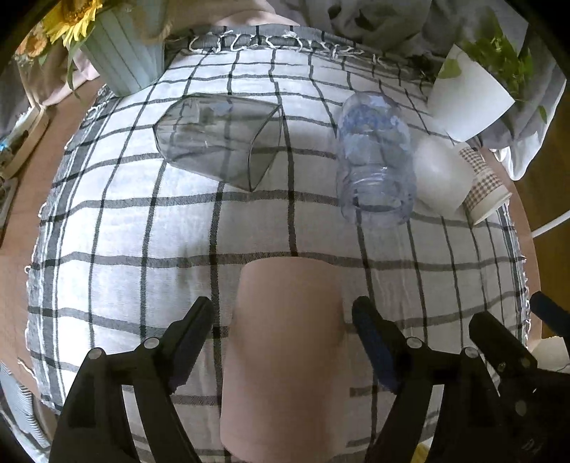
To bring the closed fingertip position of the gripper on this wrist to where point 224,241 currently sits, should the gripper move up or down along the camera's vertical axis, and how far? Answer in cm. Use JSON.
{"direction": "up", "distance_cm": 3.5}

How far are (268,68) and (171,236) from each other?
279mm

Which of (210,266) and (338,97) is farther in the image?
(338,97)

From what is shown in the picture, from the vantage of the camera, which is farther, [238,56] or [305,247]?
[238,56]

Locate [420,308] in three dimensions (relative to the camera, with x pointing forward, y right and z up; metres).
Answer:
(0.161, 0.124, -0.060)

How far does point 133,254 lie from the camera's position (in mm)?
148

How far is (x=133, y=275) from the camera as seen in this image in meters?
0.143

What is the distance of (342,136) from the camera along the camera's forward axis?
0.543ft

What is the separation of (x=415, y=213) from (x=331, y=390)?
0.187m

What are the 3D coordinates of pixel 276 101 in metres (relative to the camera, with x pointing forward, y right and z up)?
(0.223, -0.007, 0.167)

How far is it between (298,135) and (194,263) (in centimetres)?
15.9

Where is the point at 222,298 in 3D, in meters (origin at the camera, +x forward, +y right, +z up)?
(0.148, -0.042, -0.041)

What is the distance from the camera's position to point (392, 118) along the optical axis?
14.0cm

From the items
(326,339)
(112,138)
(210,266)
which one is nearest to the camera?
(326,339)

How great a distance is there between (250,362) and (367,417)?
13.0 cm

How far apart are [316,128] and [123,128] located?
234mm

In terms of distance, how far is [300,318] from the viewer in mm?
94

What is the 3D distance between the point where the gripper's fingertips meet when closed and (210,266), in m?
0.060

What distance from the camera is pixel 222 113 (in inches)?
5.32

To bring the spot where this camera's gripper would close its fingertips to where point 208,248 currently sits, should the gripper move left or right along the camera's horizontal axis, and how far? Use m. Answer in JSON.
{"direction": "left", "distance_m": 0.055}

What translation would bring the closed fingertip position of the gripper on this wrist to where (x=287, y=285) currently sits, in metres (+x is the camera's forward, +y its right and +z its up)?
(-0.027, 0.003, 0.014)

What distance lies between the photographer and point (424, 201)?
185mm

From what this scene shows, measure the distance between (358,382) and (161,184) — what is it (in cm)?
23.5

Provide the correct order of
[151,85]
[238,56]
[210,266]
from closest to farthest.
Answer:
[210,266], [151,85], [238,56]

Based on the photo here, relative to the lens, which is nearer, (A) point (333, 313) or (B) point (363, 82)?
(A) point (333, 313)

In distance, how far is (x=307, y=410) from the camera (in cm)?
7.4

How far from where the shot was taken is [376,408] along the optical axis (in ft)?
0.423
